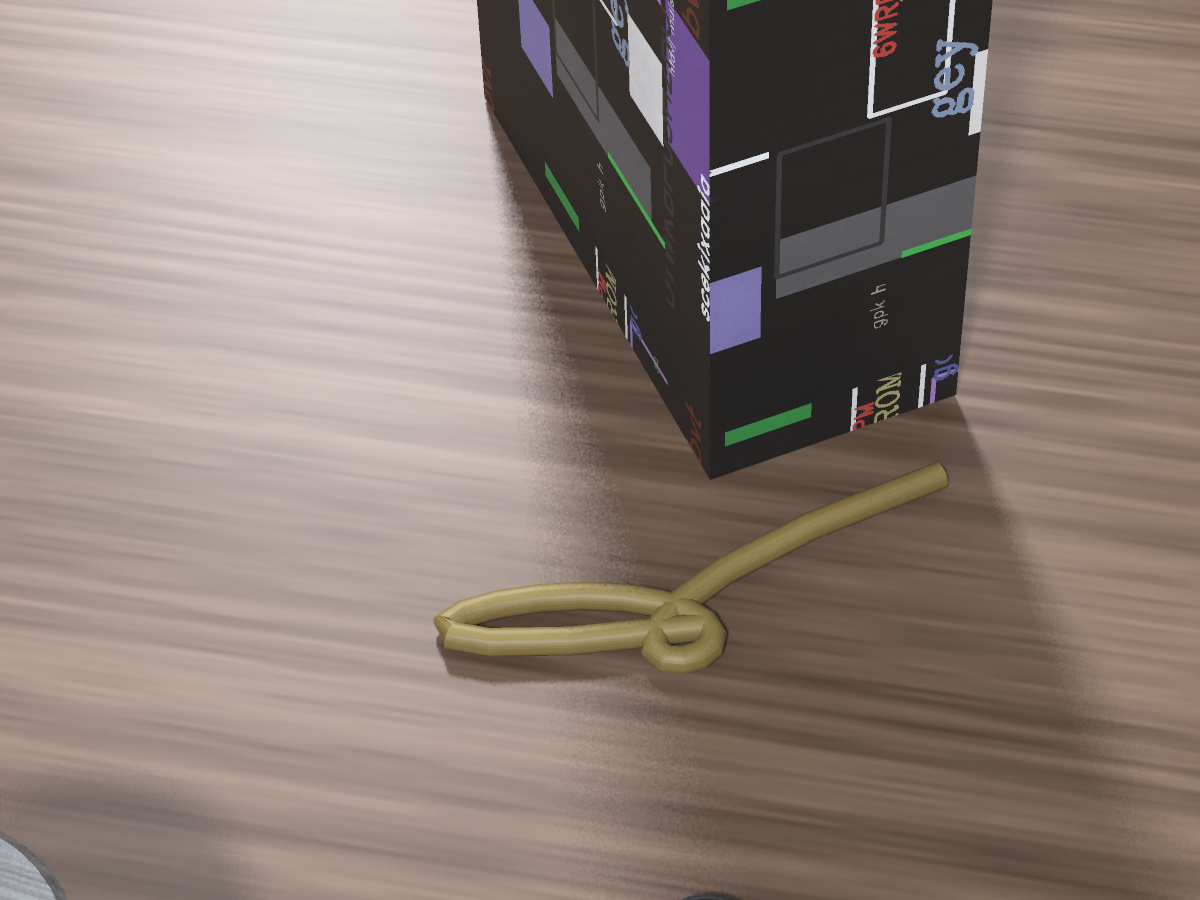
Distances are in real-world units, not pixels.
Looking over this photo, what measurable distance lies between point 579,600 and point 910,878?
3.88 inches

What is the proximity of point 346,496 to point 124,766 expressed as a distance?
86 mm

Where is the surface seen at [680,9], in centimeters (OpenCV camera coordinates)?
(1.6, -8.8, 59.8)

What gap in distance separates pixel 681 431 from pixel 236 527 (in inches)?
4.16

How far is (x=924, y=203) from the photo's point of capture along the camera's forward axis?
649 mm

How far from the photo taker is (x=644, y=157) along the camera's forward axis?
655mm

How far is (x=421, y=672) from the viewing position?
65.7 centimetres

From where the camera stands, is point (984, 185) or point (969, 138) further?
point (984, 185)

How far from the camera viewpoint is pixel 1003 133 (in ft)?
2.501

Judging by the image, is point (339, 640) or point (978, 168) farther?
point (978, 168)

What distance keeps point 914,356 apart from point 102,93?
0.235 m

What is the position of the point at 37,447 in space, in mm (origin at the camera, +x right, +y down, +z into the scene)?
(-132, -1, 703)

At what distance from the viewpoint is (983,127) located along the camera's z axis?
76.4 centimetres

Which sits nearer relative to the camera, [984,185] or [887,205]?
[887,205]

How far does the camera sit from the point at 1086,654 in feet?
2.147

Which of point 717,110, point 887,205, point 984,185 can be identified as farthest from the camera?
point 984,185

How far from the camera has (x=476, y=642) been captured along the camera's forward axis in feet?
2.148

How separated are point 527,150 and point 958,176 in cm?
14.2

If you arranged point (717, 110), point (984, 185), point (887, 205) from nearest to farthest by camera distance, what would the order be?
point (717, 110), point (887, 205), point (984, 185)

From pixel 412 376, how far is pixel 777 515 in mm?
97

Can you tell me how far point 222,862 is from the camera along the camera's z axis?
62.6 cm

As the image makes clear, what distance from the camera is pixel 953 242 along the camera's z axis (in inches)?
26.09

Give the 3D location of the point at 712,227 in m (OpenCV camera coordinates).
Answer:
(0.024, -0.047, 0.627)
